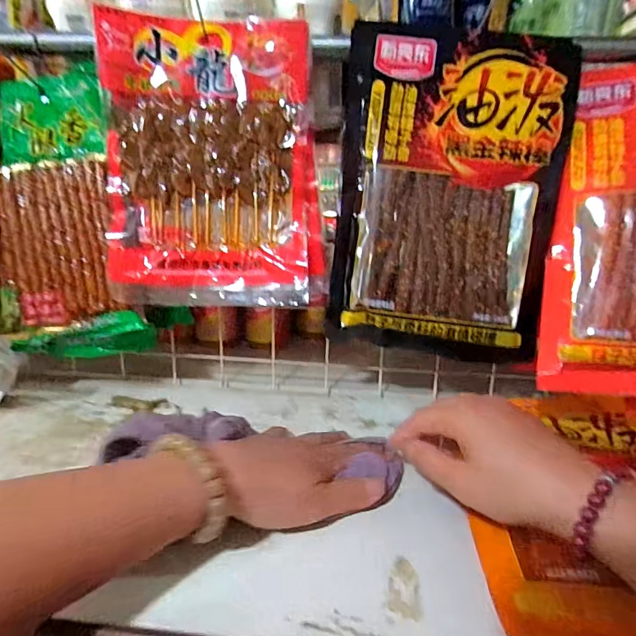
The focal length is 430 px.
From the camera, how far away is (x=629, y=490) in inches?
8.77

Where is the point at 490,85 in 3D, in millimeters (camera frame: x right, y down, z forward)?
(151, -203, 380)

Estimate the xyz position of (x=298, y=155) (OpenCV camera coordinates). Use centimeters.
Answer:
(-1.8, -15.2, 40.5)

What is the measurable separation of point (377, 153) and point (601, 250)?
8.21 inches

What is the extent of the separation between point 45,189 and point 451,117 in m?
0.378

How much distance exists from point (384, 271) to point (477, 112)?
16.1 centimetres

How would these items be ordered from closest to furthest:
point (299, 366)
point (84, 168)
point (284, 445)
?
point (284, 445)
point (84, 168)
point (299, 366)

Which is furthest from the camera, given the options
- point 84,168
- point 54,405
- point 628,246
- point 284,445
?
point 54,405

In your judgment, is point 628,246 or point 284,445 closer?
point 284,445

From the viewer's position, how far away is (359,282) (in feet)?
1.297

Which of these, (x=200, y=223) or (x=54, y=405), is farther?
(x=54, y=405)

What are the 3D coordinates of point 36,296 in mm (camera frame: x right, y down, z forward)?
(-269, -21, 414)

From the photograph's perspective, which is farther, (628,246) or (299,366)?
(299,366)

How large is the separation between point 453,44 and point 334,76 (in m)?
0.118

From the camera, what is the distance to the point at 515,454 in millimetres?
249

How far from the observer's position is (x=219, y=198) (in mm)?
396

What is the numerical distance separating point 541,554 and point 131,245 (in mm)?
390

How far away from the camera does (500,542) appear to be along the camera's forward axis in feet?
0.916

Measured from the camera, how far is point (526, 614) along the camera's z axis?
0.766ft

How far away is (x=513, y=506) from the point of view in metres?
0.249

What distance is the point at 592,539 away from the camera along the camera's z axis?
217 mm

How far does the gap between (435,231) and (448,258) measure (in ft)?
0.087

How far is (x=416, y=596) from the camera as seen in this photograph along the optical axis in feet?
0.823
